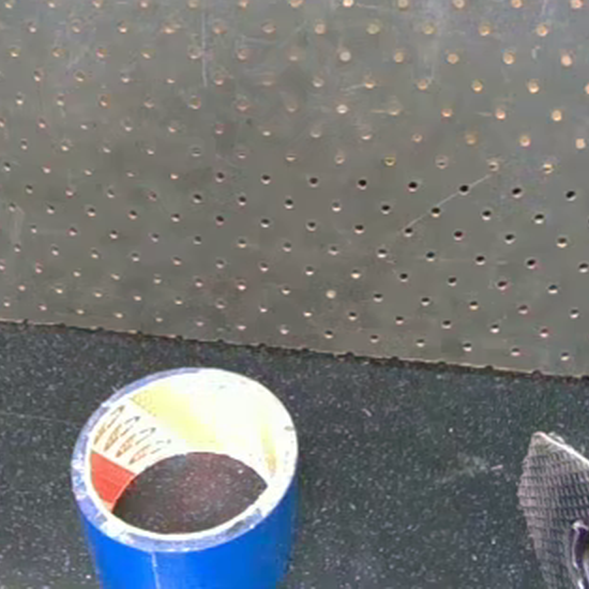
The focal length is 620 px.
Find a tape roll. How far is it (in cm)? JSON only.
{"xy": [194, 411], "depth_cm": 29.1}
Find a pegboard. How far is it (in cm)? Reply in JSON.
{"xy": [460, 147], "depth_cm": 30.8}
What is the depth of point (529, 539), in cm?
25.8
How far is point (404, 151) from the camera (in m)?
0.315
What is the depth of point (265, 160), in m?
0.334
